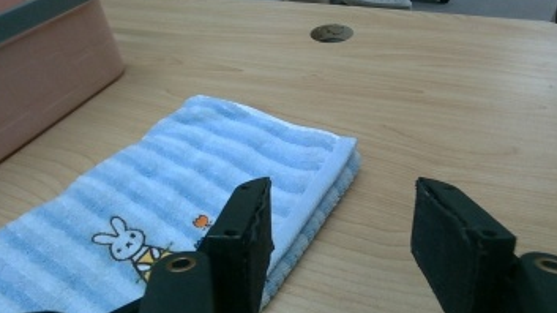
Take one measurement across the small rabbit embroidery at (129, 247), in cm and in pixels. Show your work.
Physical size ≈ 1.8 cm
Edges: (121, 259), (141, 231)
Size in pixels = √((141 − 121)² + (259 − 231)²) = 34 px
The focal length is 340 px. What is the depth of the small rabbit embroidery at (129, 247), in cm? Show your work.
Distance from the camera = focal length × physical size / size in pixels = 340 × 1.8 / 34 = 18.0 cm
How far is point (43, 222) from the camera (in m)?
0.194
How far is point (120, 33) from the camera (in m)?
0.422
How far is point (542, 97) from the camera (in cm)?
28.6
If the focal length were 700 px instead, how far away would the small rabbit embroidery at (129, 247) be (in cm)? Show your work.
Distance from the camera = focal length × physical size / size in pixels = 700 × 1.8 / 34 = 37.1 cm
